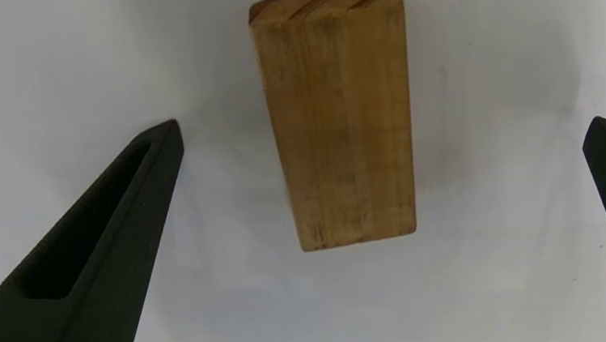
What's the camera depth reading for the point at (163, 111), in centimeters? Just the number.
Answer: 16.8
Let me know whether the point at (341, 267) is farther from the camera than 49 cm. Yes or no?
Answer: No
Does the point at (57, 12) appear closer to the camera than the point at (479, 145) in this picture? Yes or no?
Answer: Yes
Compute the norm of the vector from the point at (57, 12) to the point at (10, 210). In centimeters, please. Just the number.
Answer: 7.4
What depth would a depth sensor at the camera report for the point at (366, 319), in centimeters? Just the number.
Answer: 22.9
For this image, determine the depth of the point at (486, 297). In centimeters, please. Just the number.
Answer: 22.9
The point at (10, 210) — depth, in centimeters? Just the number.
Answer: 18.5
